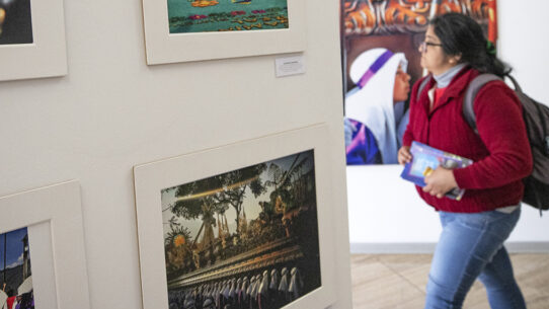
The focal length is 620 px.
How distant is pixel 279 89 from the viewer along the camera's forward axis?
1.75 m

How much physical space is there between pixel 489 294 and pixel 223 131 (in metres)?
2.00

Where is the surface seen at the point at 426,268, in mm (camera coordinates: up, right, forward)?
(-831, 1098, 4736)

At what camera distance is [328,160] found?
1903mm

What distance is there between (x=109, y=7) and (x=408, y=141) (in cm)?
198

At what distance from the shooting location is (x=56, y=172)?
4.07 feet

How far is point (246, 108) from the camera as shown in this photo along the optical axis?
1.66m

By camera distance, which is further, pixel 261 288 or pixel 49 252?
pixel 261 288

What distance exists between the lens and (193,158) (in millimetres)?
1499

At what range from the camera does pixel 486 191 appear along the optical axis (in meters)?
2.67

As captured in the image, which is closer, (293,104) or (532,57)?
(293,104)

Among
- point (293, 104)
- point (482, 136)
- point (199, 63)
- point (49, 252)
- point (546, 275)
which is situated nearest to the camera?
point (49, 252)

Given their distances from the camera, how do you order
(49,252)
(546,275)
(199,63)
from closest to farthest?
(49,252) → (199,63) → (546,275)

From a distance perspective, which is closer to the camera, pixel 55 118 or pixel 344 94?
pixel 55 118

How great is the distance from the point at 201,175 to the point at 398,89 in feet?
11.7

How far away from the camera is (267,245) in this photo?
174cm

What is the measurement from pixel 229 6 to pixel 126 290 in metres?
0.74

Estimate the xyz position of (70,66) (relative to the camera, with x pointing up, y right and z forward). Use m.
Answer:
(0.18, -0.43, 1.24)

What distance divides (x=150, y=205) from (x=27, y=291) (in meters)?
0.34

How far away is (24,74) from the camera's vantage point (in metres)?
1.14

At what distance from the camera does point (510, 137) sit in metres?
2.54

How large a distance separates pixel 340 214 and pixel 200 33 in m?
0.80

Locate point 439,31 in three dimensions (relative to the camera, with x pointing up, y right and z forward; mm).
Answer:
(534, 706, 2755)
